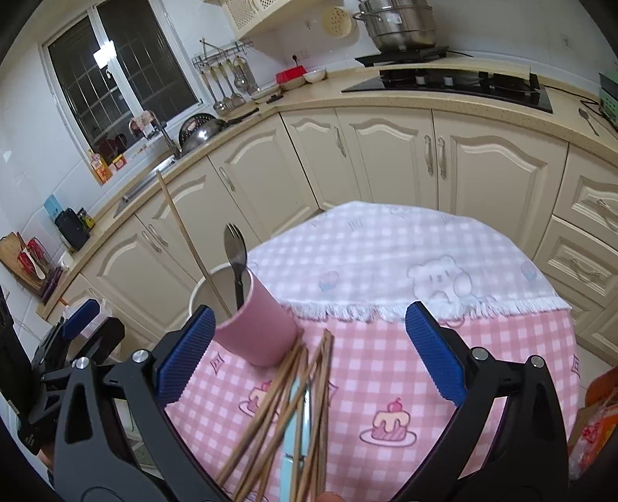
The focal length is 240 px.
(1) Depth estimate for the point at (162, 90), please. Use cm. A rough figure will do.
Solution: 116
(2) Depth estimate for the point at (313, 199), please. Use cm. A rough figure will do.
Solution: 149
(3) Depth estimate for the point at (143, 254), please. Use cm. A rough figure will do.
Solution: 93
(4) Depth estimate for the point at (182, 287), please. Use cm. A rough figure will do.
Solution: 112
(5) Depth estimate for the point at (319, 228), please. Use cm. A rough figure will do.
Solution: 40
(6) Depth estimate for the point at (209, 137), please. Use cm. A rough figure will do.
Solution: 104
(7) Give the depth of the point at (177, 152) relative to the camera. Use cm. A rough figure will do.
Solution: 123
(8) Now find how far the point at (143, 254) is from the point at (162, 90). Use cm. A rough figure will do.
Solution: 113
